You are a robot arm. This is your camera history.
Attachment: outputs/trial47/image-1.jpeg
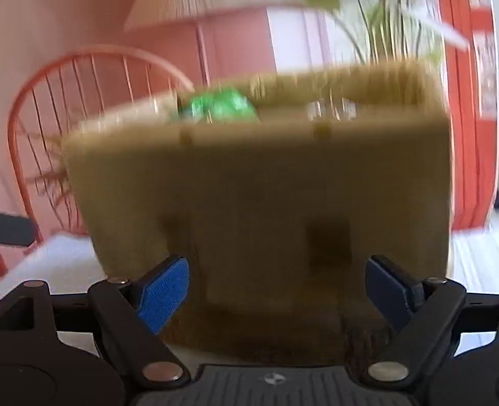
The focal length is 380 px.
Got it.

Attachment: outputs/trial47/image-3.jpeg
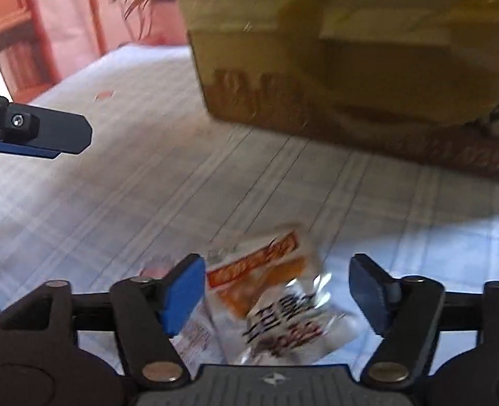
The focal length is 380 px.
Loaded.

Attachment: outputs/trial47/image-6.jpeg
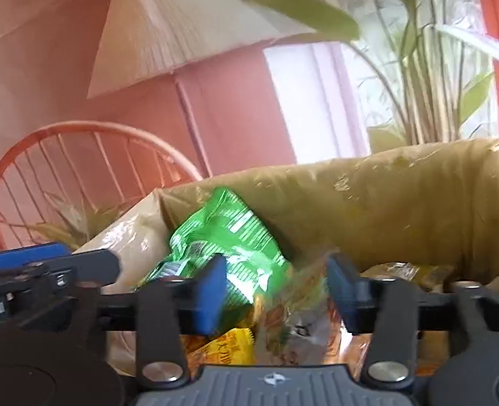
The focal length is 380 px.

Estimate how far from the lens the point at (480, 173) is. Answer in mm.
The point at (480, 173) sits about 213 millimetres away.

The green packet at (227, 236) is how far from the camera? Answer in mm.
The depth is 267 millimetres.

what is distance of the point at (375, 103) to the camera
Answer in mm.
Looks like 426 millimetres.

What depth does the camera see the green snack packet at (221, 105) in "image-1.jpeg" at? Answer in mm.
363 millimetres from the camera.

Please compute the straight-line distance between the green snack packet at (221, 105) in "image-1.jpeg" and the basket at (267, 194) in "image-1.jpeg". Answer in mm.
Close to 164 millimetres.

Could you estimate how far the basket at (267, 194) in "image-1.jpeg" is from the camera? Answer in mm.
231 millimetres from the camera.

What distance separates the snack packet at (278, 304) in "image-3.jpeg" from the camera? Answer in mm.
173 millimetres, roughly.

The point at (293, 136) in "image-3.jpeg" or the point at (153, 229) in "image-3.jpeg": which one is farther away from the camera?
I'd go with the point at (293, 136) in "image-3.jpeg".

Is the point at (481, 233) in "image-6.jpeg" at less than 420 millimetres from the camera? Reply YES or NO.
YES

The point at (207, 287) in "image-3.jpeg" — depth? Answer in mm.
It's 192 millimetres away.

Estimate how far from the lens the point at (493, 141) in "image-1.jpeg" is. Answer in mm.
Roughly 580 millimetres from the viewpoint.

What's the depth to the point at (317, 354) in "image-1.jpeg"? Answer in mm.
I'd say 281 millimetres.

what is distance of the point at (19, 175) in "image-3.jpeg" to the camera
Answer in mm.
Close to 326 millimetres.

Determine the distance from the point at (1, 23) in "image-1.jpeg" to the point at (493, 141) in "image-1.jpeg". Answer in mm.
Straight line: 901 millimetres.

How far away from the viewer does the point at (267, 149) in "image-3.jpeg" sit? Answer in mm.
It's 283 millimetres away.

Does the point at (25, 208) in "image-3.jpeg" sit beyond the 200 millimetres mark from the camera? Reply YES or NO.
YES

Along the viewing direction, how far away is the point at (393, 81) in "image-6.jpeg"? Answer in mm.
The depth is 409 millimetres.

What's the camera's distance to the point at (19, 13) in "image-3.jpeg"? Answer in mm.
The depth is 601 millimetres.

